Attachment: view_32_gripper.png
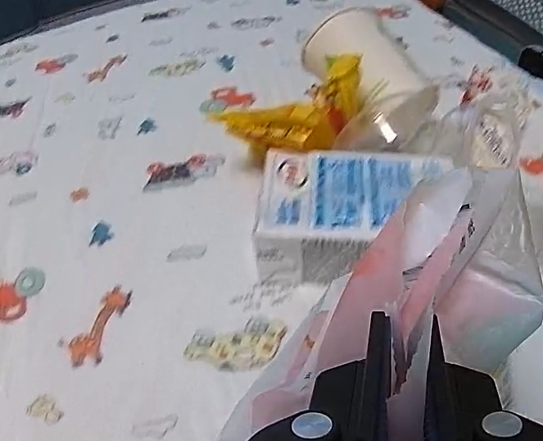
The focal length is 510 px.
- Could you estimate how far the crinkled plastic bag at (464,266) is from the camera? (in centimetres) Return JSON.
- {"answer_cm": 12.3}
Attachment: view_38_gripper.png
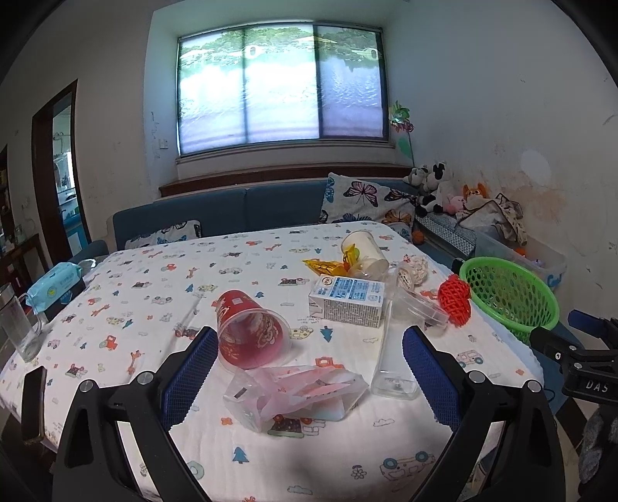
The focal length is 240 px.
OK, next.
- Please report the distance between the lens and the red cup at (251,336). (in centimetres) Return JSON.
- {"answer_cm": 30.4}
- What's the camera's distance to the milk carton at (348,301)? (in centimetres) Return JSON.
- {"answer_cm": 32.5}
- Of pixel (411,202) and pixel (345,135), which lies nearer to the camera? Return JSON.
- {"answer": "pixel (411,202)"}
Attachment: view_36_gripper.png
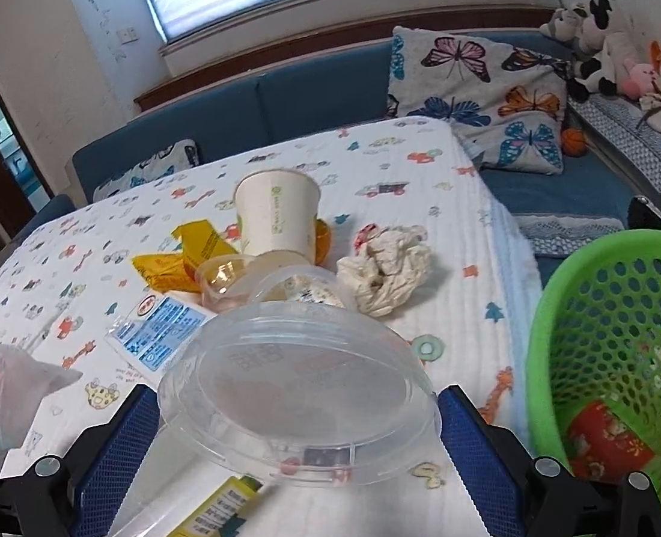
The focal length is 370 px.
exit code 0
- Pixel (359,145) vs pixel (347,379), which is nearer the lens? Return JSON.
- {"answer": "pixel (347,379)"}
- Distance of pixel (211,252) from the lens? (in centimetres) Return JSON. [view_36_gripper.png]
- {"answer_cm": 26.6}
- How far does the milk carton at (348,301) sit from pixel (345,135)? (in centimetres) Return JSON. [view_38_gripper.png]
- {"answer_cm": 214.0}
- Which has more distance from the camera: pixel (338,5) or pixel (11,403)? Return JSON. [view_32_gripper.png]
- {"answer": "pixel (338,5)"}
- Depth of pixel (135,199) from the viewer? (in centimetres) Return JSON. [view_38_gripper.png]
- {"answer_cm": 138.4}
